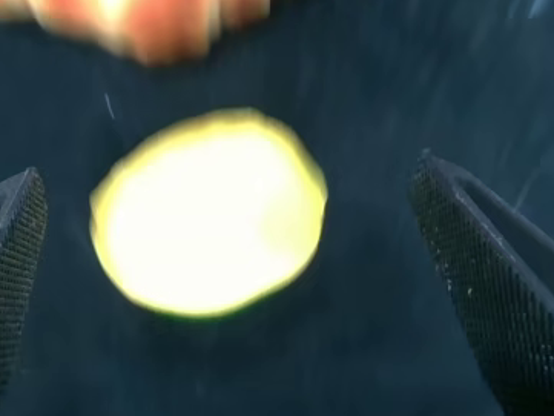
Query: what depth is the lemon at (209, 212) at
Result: Depth: 0.147 metres.
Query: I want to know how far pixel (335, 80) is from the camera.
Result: Around 0.201 metres.
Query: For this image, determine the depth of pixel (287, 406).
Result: Maybe 0.238 metres.
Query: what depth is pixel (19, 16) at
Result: Pixel (19, 16) sits about 0.161 metres away.
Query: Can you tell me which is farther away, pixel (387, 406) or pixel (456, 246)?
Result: Pixel (387, 406) is more distant.
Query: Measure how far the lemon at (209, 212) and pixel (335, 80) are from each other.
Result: They're about 0.086 metres apart.
